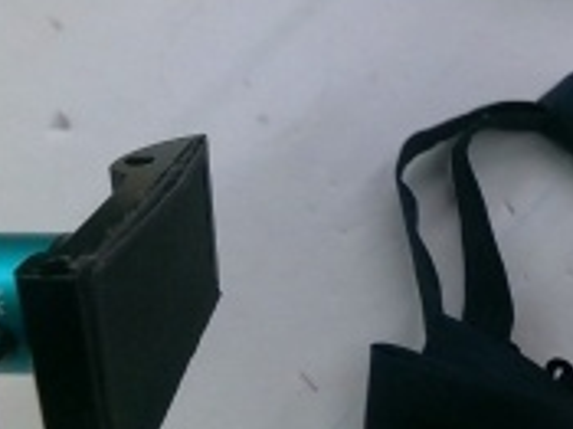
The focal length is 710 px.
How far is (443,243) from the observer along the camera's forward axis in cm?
17.8

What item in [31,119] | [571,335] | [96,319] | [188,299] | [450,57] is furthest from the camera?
[31,119]

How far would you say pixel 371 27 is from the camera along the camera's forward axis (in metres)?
0.199

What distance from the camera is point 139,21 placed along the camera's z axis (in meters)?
0.216

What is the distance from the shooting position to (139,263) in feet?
0.269

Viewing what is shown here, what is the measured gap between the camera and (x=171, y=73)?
0.208m

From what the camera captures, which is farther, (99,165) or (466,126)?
(99,165)

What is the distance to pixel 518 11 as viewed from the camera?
7.51 inches

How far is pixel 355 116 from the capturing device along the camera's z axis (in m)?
0.193

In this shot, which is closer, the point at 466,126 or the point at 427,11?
the point at 466,126

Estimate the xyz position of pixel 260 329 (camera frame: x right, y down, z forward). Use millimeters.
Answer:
(-6, 28, 182)

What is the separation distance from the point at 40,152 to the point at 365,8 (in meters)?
0.100

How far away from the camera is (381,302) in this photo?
177mm

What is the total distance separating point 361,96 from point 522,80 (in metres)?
0.044

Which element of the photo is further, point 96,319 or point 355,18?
point 355,18

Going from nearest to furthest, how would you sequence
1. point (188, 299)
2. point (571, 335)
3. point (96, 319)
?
point (96, 319)
point (188, 299)
point (571, 335)

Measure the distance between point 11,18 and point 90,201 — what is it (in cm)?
6.8

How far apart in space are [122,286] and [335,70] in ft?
0.435

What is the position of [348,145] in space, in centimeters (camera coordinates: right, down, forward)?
(1.7, -1.9, 19.1)

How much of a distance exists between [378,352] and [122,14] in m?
0.131

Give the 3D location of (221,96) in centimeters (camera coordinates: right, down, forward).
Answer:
(-1.8, -3.3, 20.3)

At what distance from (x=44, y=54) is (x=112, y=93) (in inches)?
1.07

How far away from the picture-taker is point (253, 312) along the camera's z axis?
0.603 feet
